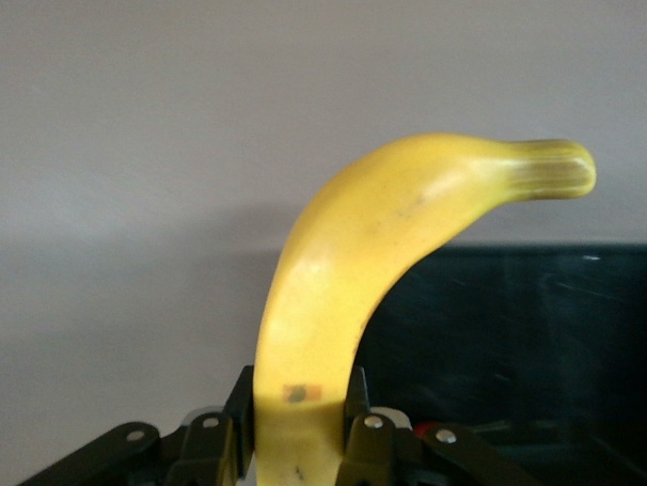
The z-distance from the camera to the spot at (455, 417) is 33.3 cm.
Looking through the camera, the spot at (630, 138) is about 32.0 cm away.
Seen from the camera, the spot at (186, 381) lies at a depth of 32.5 cm.
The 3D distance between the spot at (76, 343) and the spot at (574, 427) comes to 40.9 cm.
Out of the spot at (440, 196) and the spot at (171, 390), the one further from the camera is the spot at (171, 390).
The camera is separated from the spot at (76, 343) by 32.0 cm.
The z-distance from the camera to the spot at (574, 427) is 33.7 cm.
